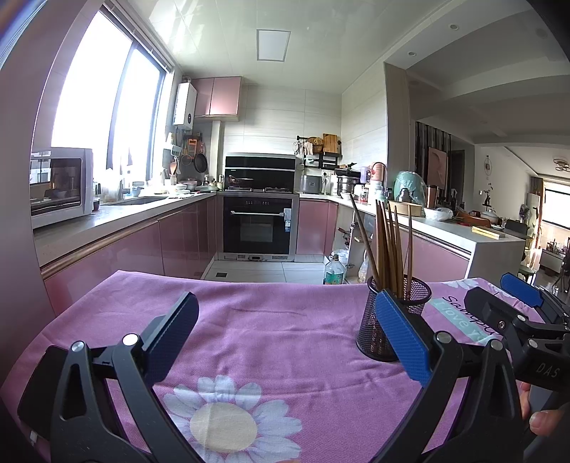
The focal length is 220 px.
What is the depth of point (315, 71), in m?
2.07
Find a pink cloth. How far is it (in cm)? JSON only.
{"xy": [274, 352], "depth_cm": 27.9}
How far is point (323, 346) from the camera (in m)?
0.30
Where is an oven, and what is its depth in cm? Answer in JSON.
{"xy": [258, 222], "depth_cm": 243.3}
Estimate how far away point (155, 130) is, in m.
1.87
